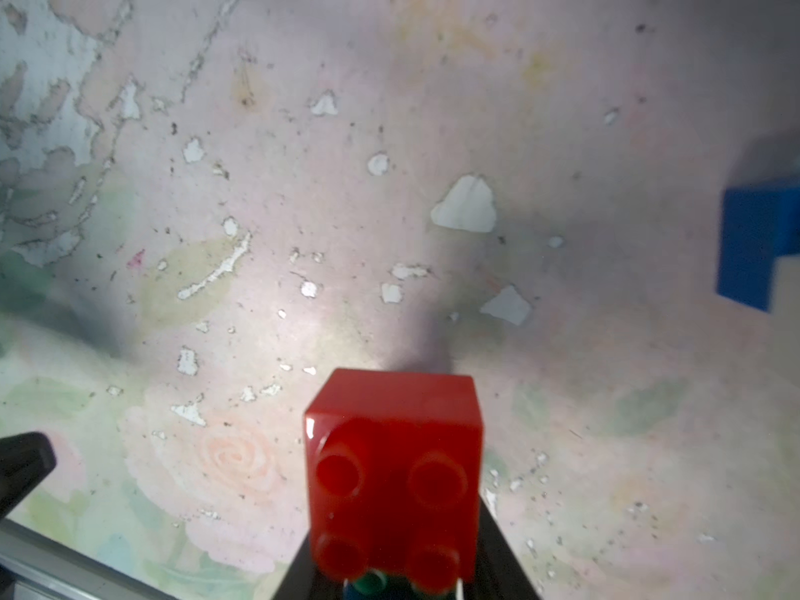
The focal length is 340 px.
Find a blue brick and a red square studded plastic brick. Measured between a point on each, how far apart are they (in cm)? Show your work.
Blue brick: pixel (765, 234), depth ~ 9.1 cm
Red square studded plastic brick: pixel (395, 428), depth ~ 6.0 cm
Difference in the image plane ~ 10.7 cm
Depth difference = 9.1 - 6.0 = 3.1 cm
Distance = sqrt(difference in the image plane**2 + depth difference**2) = sqrt(10.7**2 + 3.1**2) = 11.1 cm
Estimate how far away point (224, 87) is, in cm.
11.0
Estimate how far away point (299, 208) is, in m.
0.12
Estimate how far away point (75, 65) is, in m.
0.11
